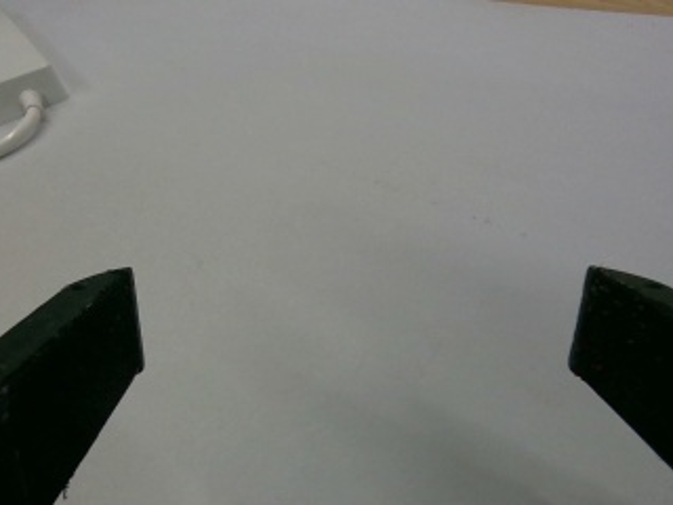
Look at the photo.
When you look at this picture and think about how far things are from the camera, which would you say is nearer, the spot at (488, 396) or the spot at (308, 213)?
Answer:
The spot at (488, 396)
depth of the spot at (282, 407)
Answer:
Roughly 14.0 cm
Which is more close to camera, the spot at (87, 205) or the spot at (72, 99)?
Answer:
The spot at (87, 205)
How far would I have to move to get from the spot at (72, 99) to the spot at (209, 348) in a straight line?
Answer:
Roughly 22.8 cm
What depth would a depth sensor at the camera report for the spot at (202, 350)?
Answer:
Roughly 15.5 cm
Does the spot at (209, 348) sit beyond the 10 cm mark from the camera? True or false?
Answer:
True
